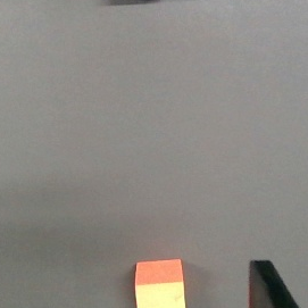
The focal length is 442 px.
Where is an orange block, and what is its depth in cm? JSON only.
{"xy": [160, 294], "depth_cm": 53.7}
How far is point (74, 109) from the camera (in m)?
0.568
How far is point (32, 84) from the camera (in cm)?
56.5
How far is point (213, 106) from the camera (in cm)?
56.2
